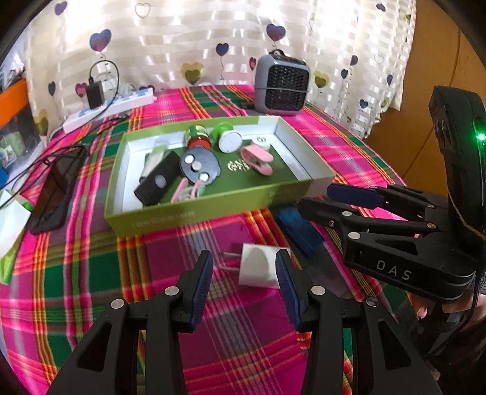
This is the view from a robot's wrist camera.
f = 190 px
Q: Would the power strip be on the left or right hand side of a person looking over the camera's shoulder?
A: Left.
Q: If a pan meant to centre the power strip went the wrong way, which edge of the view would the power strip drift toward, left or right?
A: Left.
